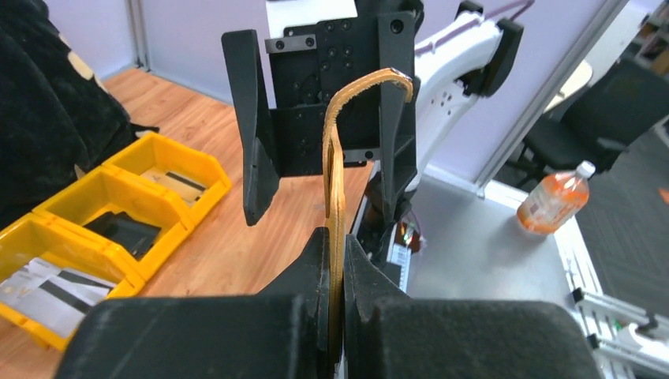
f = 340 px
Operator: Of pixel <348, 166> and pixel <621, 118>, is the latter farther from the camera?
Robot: Yes.
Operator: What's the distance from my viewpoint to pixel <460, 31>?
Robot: Roughly 42.3 centimeters.
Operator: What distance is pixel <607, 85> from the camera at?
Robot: Roughly 221.3 centimeters.
